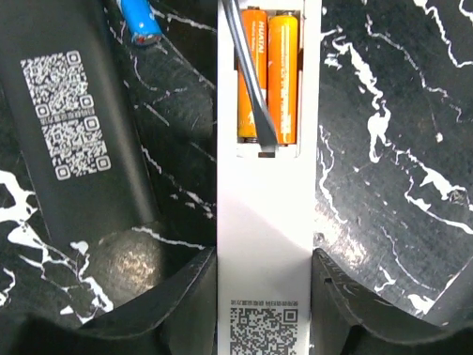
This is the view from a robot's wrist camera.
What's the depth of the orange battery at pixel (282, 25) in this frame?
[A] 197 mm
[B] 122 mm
B
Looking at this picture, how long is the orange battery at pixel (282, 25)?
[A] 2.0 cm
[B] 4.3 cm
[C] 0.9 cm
B
